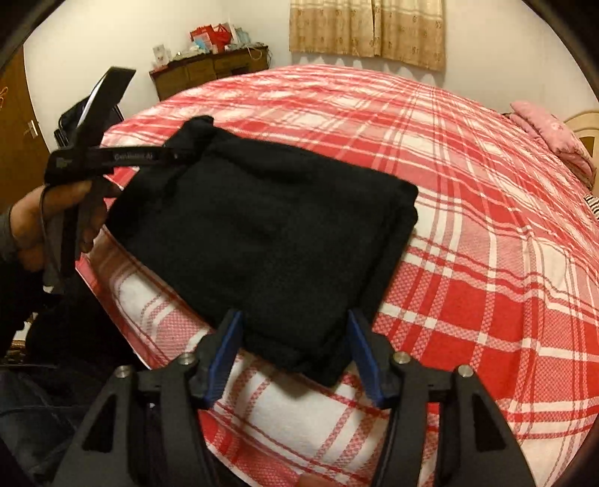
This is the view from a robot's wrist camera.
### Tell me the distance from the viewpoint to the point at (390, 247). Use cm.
13.3 cm

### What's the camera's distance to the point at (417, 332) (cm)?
11.3 cm

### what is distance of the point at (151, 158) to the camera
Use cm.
16.0 cm

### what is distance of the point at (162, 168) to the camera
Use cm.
20.1 cm

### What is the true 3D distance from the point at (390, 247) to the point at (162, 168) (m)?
0.226 m

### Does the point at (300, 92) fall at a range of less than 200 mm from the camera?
No

